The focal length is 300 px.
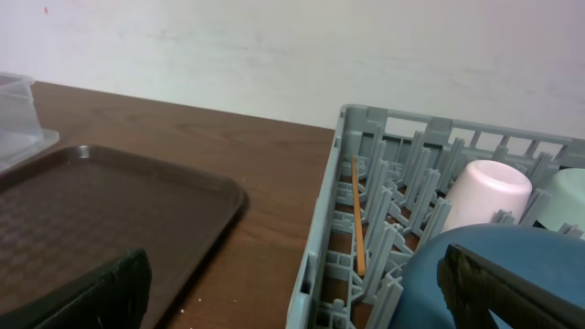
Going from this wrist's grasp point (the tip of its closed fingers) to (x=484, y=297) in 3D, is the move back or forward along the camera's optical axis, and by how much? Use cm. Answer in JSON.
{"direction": "back", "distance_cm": 2.0}

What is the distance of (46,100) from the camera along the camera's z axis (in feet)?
2.073

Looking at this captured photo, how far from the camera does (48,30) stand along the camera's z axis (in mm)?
667

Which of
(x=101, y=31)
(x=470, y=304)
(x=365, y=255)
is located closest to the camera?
(x=470, y=304)

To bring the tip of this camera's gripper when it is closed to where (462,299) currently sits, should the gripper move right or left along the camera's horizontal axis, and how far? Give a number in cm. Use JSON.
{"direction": "right", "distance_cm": 5.0}

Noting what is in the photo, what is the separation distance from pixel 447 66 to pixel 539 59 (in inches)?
5.40

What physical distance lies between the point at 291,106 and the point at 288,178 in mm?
223

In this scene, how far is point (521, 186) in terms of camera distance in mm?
269

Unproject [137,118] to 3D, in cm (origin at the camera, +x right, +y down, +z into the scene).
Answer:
(-30.3, -8.9, 58.7)

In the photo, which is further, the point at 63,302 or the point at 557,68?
the point at 557,68

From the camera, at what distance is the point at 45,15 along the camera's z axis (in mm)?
652

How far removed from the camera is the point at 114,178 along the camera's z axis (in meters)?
0.403

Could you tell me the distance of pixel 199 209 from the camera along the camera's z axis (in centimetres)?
36.4

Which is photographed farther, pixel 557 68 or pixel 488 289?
pixel 557 68

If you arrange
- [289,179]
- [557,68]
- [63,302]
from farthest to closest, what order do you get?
[557,68], [289,179], [63,302]

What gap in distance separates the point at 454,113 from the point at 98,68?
0.776m

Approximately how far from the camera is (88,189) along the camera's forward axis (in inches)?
14.81

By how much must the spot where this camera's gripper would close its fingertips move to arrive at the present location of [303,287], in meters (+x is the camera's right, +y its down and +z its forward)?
(0.008, 0.039, 0.081)

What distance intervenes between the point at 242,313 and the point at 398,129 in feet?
1.172

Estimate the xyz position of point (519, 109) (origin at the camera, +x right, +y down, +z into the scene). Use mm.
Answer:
(407, -96, 520)

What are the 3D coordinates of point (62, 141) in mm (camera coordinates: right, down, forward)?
(-376, -37, 486)

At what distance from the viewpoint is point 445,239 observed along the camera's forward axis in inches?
8.87

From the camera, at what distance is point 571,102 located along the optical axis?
49.7 cm

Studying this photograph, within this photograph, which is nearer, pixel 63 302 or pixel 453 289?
pixel 63 302

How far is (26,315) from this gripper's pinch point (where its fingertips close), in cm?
6.3

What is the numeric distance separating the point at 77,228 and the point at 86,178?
0.104 m

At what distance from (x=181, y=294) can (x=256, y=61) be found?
46.1 cm
